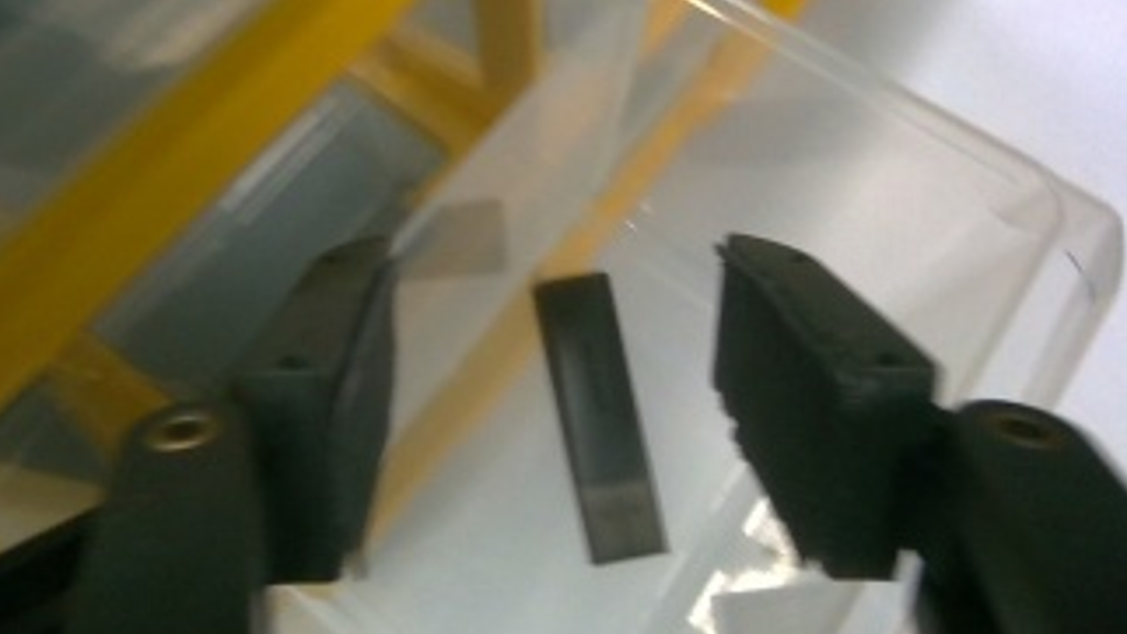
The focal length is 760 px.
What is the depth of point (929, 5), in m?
0.354
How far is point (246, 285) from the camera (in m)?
0.310
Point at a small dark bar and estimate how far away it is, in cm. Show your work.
Position in the image: (600, 415)
Edge pixels: (569, 276), (629, 557)
Size in the image = √((629 − 569)² + (557 − 276)²) = 287 px
True size ≈ 5.9 cm
Distance = focal length × true size / size in the image = 760 × 5.9 / 287 = 15.6 cm
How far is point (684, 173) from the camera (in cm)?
32.5
